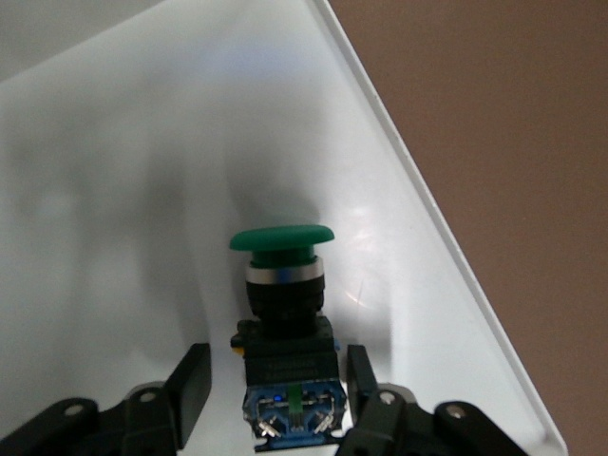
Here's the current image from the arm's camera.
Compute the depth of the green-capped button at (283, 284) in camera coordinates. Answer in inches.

5.4 inches, roughly.

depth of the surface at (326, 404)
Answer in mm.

136 millimeters from the camera.

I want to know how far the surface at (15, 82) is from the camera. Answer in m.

It's 0.154 meters away.

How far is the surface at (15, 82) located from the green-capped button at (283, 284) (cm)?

My estimate is 14.2 centimeters.

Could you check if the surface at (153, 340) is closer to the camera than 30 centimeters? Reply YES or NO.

YES

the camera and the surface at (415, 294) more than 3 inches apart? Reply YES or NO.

YES

